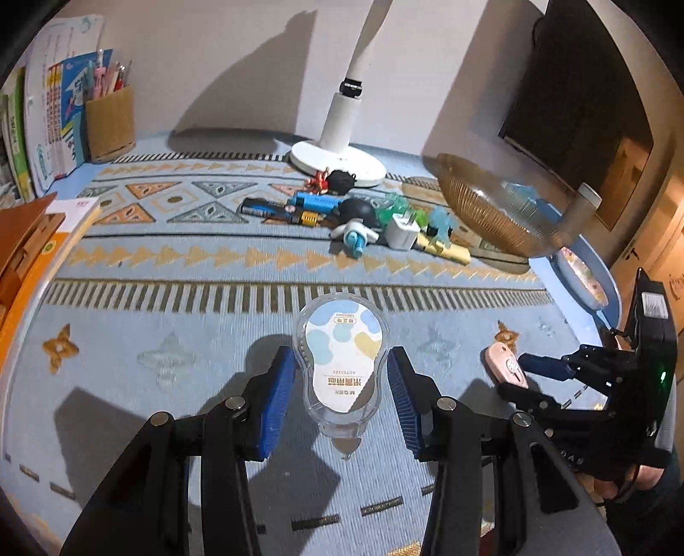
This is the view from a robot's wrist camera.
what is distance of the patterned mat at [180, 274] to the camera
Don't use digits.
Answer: Eighteen centimetres.
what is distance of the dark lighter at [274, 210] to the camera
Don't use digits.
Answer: Twenty-five centimetres.
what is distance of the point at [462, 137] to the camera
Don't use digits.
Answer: Forty-seven centimetres.
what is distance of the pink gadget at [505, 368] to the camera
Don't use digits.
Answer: Nineteen centimetres.
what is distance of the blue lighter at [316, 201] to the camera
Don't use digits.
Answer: Twenty-eight centimetres.
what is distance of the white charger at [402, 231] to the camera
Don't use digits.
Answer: Twenty-six centimetres.
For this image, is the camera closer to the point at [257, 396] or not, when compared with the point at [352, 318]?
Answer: Yes.
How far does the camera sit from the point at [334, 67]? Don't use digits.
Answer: Thirty-four centimetres.
